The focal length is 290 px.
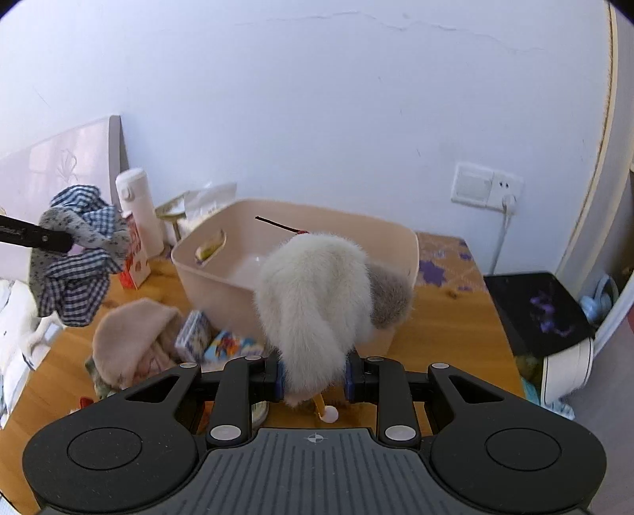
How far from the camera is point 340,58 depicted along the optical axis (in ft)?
1.488

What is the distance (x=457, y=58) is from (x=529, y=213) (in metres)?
0.322

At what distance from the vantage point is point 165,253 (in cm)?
51.4

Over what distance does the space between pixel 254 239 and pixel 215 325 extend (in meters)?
0.181

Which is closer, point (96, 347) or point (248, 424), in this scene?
point (248, 424)

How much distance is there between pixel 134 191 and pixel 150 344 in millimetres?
313

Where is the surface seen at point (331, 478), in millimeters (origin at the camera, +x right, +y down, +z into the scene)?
(3, 36, 44)

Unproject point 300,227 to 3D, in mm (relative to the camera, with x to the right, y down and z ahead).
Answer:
(-18, -73, 449)

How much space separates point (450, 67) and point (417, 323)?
1.498 feet

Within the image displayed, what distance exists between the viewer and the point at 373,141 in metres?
0.534

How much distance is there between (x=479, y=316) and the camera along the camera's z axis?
40.2cm

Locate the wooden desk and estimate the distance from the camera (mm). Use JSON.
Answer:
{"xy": [447, 337], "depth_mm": 374}

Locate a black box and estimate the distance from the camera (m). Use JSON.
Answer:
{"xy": [539, 309], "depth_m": 0.465}

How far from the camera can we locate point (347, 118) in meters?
0.520

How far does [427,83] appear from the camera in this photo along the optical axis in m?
0.436

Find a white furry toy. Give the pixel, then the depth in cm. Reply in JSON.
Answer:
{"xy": [312, 293], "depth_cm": 10.7}

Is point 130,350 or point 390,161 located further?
point 390,161

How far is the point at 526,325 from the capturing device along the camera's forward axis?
0.440 m

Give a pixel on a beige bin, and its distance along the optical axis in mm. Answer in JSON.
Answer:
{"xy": [206, 285], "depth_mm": 298}

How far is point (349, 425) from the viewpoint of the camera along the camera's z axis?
0.275 meters

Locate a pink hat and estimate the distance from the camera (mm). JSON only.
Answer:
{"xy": [134, 337], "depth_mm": 258}

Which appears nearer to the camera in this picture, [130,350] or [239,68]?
[130,350]
